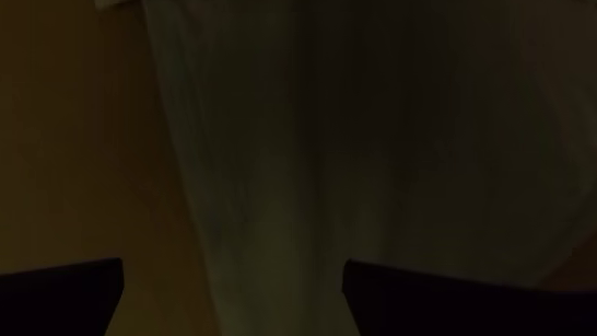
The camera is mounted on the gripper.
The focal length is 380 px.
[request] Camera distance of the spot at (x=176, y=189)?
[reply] 0.194 meters
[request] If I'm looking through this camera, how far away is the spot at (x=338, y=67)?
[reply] 0.229 meters
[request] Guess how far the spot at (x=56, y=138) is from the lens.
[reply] 0.182 meters
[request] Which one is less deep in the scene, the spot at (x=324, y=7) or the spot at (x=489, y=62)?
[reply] the spot at (x=324, y=7)
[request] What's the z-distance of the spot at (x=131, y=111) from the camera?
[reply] 0.197 meters
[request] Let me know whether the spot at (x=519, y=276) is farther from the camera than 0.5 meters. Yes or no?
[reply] no
